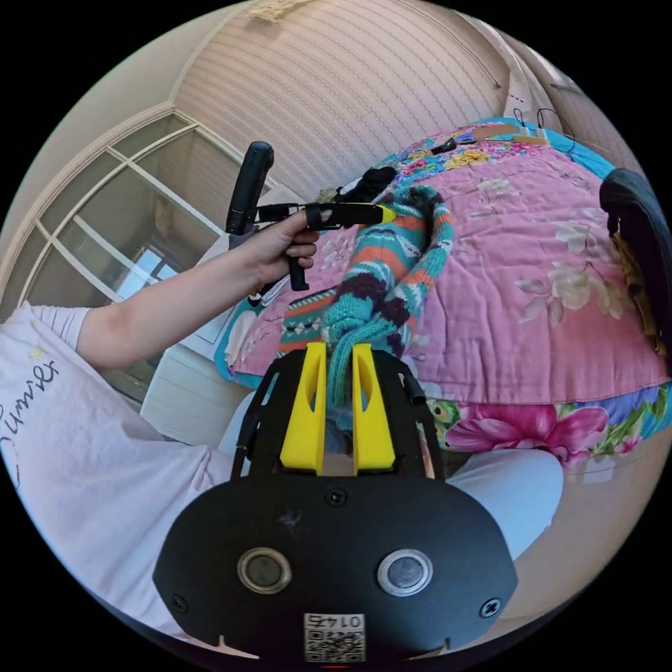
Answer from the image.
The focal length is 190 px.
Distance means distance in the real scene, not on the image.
how far between the spot at x=170, y=372 and the spot at x=462, y=281
Reply in plain English.
Answer: It comes to 1.790 meters.
Estimate the distance from the camera to the spot at x=481, y=255. Reply in plain English.
Answer: The spot at x=481, y=255 sits about 0.290 meters away.
How far away from the viewer does the spot at x=210, y=434 sit? Reply in plain English.
Answer: Estimated at 1.383 meters.
If I'm looking through this camera, how far away is the spot at x=170, y=372? Reply in plain English.
Answer: It's about 1.182 meters away.
What's the distance from my viewpoint to the spot at x=462, y=281? Reply in plain English.
Answer: I'd say 0.298 meters.
Say the depth of the spot at x=457, y=351. Reply in plain English.
Answer: Depth: 0.259 meters.
Based on this photo, what's the distance between the spot at x=481, y=255 and the spot at x=457, y=351? Reply in plain English.
Answer: That's roughly 0.205 meters.
